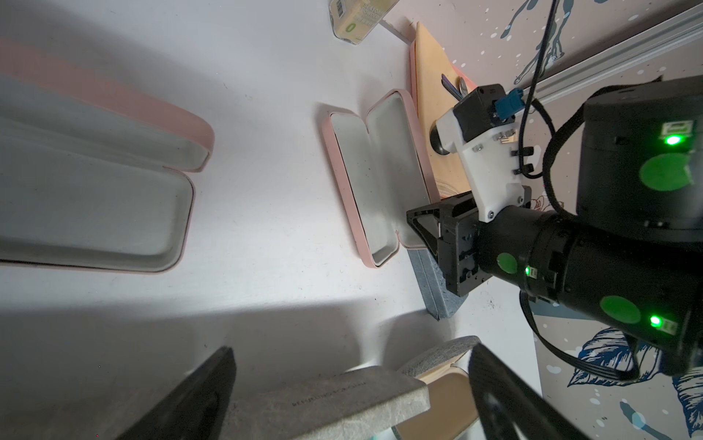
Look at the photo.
Seen from the camera, pixel (429, 318) lies further off than pixel (225, 161) by about 13.6 cm.
Seen from the camera, pixel (390, 51) lies further off than pixel (315, 96) by about 10.4 cm.
Seen from the camera, pixel (193, 279) lies further off than pixel (201, 384) by about 10.9 cm.
The straight-line distance between pixel (193, 279) and pixel (299, 25) is 27.3 cm.
The range from the camera to pixel (299, 25) is 28.2 cm.
The distance separating pixel (201, 384) and pixel (225, 161) is roughly 17.4 cm.
